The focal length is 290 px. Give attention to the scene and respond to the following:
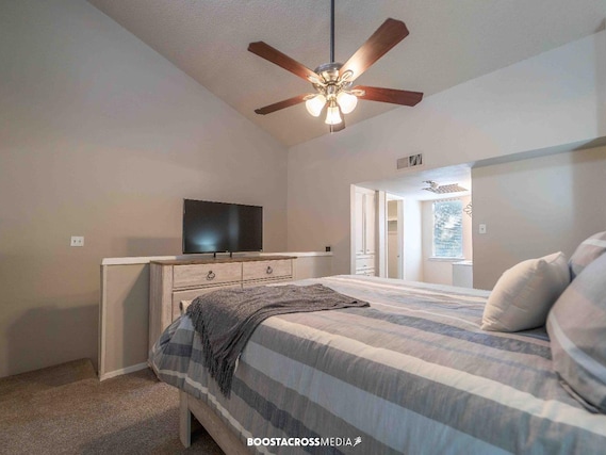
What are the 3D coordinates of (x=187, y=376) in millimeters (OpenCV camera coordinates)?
(-576, 748, 1472)

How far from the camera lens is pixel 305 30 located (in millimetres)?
2689

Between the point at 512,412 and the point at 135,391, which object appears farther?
the point at 135,391

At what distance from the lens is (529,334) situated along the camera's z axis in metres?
0.93

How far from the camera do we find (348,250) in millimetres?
3963

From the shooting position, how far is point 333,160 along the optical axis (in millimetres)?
4157

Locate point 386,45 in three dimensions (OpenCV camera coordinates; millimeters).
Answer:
(484, -1059, 1698)

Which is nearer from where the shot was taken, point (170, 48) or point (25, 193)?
point (25, 193)

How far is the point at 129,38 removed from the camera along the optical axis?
3.25m

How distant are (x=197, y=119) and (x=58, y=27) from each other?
147 cm

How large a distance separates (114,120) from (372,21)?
275 cm

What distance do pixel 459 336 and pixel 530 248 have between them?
8.11 feet

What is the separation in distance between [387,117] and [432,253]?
11.2 ft

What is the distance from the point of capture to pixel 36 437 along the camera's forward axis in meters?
1.72

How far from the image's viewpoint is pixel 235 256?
368cm

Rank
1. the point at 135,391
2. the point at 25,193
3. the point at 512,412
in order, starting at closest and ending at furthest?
the point at 512,412 < the point at 135,391 < the point at 25,193

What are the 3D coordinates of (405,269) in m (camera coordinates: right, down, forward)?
(1.89, 0.77, 5.40)

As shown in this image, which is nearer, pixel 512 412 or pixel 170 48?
pixel 512 412

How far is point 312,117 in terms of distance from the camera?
3864 millimetres

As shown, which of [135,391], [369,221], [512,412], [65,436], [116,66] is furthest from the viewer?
[369,221]

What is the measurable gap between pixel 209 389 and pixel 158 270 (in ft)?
4.95

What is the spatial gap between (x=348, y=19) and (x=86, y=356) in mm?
3992

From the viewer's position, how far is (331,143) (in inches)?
165
